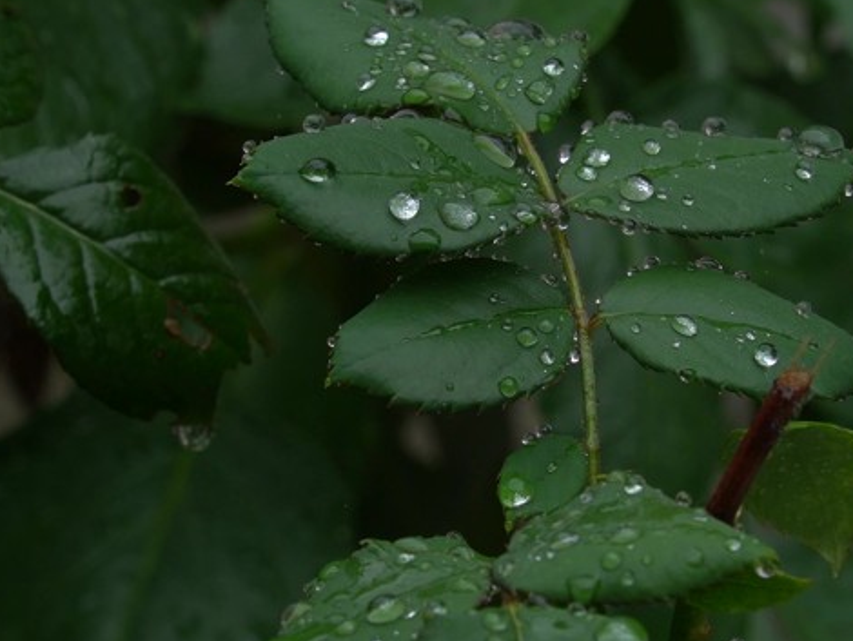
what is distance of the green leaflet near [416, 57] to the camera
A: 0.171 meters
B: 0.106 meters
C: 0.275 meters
C: 0.275 meters
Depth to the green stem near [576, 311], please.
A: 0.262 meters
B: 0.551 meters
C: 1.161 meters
A: 0.262 meters
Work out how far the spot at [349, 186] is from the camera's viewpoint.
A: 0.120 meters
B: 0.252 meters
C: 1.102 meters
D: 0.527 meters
B: 0.252 meters
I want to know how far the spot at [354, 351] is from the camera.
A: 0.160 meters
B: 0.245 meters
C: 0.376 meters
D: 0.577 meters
B: 0.245 meters
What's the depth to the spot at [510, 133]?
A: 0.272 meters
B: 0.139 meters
A: 0.272 meters
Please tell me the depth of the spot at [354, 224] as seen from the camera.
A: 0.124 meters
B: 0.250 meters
B: 0.250 meters
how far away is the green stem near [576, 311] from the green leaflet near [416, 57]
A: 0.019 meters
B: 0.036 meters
B: 0.036 meters
